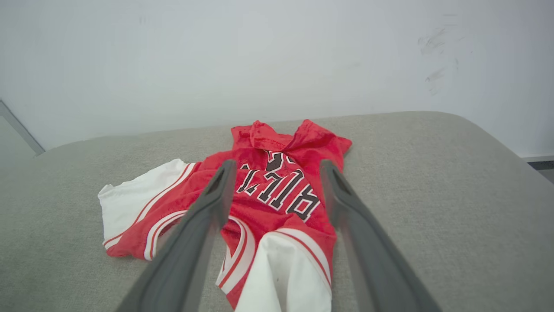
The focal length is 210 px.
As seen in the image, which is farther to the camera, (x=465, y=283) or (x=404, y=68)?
(x=404, y=68)

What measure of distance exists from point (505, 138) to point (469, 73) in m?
0.275

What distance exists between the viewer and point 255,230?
22.9cm

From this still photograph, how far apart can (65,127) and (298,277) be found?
1032mm

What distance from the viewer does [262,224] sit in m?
0.224

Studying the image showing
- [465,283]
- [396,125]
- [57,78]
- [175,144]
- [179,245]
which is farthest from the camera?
[57,78]

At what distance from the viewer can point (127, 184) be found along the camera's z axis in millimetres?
347

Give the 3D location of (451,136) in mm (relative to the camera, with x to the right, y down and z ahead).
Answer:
(306, -29, 358)

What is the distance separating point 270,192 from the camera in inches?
9.52

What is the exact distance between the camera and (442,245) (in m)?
0.215

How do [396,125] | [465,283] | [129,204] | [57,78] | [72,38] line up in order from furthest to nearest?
[57,78] > [72,38] > [396,125] > [129,204] > [465,283]

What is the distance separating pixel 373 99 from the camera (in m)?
0.598

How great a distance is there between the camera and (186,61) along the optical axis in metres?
0.587

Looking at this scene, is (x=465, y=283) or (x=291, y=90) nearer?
(x=465, y=283)

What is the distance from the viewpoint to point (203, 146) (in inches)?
16.74

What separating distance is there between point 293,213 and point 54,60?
0.878 m

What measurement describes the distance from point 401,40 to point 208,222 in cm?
62.3

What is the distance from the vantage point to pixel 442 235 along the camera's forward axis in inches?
8.76

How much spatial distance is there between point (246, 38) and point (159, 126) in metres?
0.422

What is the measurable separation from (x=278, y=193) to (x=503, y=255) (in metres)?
0.238

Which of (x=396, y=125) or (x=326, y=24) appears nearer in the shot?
(x=396, y=125)

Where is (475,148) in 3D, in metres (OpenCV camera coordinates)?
(0.321, -0.007, 0.328)

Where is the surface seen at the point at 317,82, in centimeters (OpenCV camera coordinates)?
(11.7, -19.7, 58.8)
